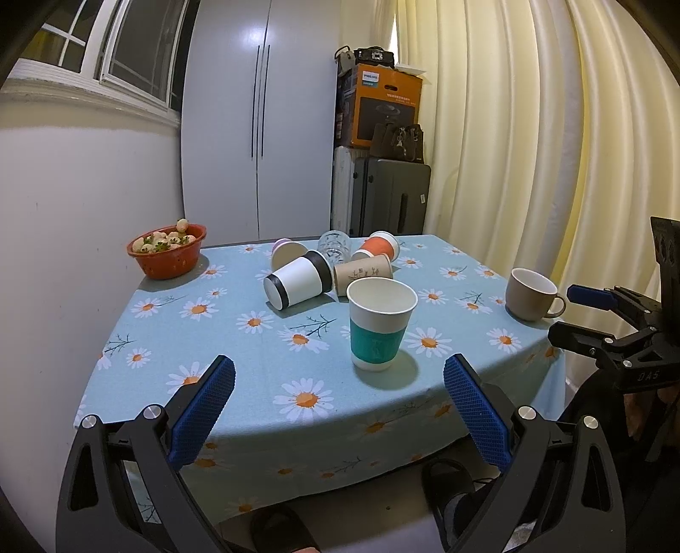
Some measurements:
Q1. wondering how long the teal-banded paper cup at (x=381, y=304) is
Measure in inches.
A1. The overall length of the teal-banded paper cup at (x=381, y=304) works out to 4.1 in.

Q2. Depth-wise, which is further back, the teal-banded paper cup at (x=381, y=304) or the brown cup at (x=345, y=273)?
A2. Depth comparison of the teal-banded paper cup at (x=381, y=304) and the brown cup at (x=345, y=273): the farther is the brown cup.

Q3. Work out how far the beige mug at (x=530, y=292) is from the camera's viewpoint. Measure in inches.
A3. In this image, the depth of the beige mug at (x=530, y=292) is roughly 14.1 in.

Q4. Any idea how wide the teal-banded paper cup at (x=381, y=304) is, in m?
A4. The teal-banded paper cup at (x=381, y=304) measures 0.059 m across.

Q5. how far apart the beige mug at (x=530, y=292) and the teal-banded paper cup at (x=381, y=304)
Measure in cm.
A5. Taking depth into account, the beige mug at (x=530, y=292) and the teal-banded paper cup at (x=381, y=304) are 27.5 cm apart.

